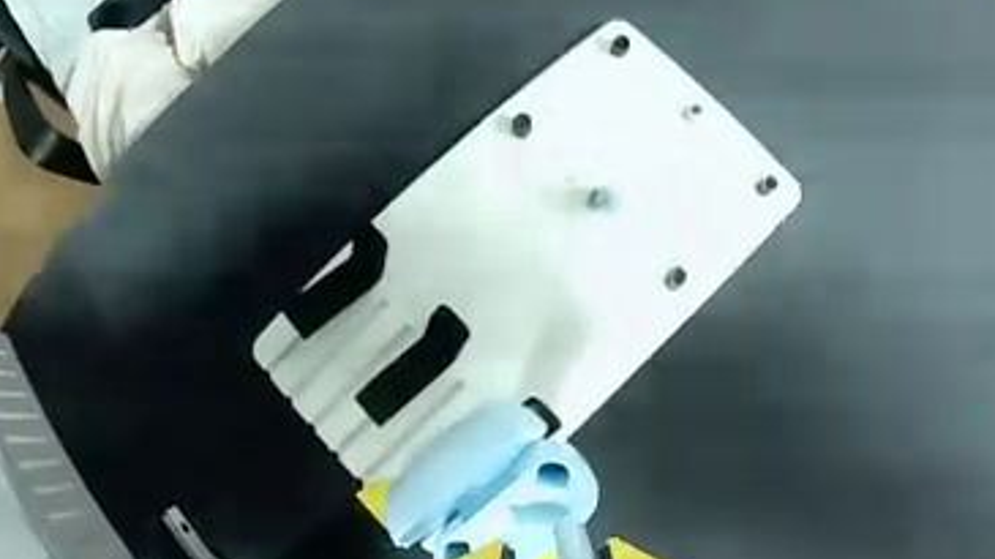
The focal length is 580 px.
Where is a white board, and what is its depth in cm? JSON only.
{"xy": [584, 227], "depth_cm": 31.0}
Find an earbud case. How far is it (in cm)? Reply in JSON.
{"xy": [478, 484], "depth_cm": 14.3}
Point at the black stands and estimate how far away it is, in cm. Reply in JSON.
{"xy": [410, 364], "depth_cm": 27.6}
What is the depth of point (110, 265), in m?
0.29
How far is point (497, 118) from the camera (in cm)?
31.1
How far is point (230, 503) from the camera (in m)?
0.29
